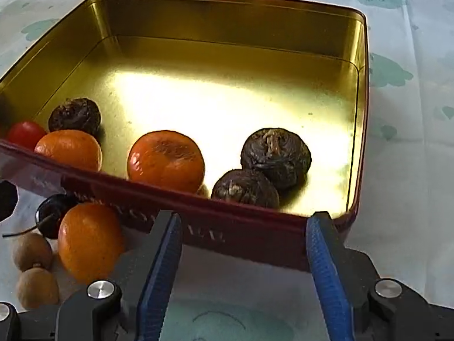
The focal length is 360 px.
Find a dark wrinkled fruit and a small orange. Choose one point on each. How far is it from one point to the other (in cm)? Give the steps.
Dark wrinkled fruit: pixel (275, 152), depth ≈ 18.8 cm
Small orange: pixel (165, 157), depth ≈ 18.2 cm
Difference across the image ≈ 5.7 cm
Depth difference = 18.8 − 18.2 = 0.6 cm
Total distance = √(difference across the image² + depth difference²) = √(5.7² + 0.6²) = 5.7 cm
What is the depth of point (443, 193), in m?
0.192
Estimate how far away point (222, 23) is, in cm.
28.7
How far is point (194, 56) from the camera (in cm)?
29.4
